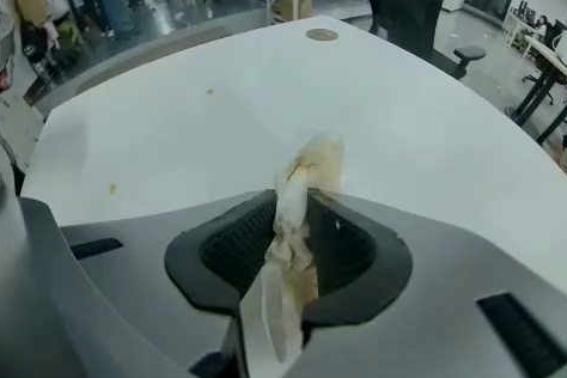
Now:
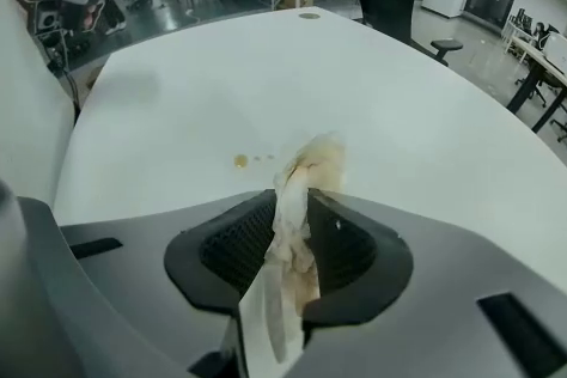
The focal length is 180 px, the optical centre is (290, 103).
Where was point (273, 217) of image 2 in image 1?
on the gripper
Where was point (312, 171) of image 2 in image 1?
moved
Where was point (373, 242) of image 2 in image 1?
on the gripper
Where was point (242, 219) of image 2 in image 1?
on the gripper
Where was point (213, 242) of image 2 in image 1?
on the gripper
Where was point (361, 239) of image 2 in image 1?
on the gripper
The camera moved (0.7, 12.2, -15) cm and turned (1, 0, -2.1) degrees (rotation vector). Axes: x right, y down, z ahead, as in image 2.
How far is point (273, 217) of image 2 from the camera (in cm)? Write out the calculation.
Match in image 1: it moves with the camera, so can't triangulate
Depth by eye ≈ 9.9 cm
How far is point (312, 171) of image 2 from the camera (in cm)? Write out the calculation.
Match in image 1: it moved, so can't triangulate
Depth by eye ≈ 11.2 cm
